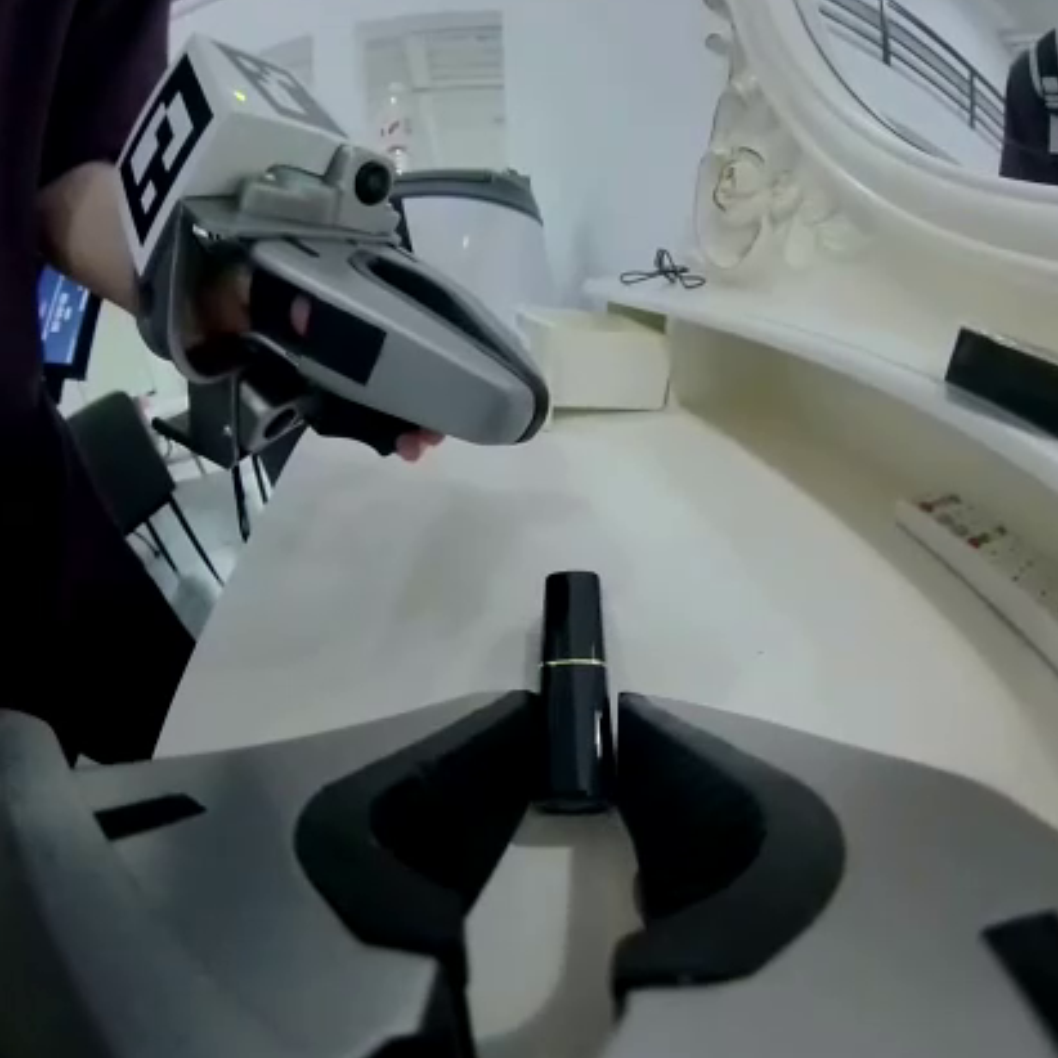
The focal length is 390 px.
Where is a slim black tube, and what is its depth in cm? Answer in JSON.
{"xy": [575, 701], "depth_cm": 11.0}
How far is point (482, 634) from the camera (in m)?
0.140
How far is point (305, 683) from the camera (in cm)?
11.7
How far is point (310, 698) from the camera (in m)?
0.113
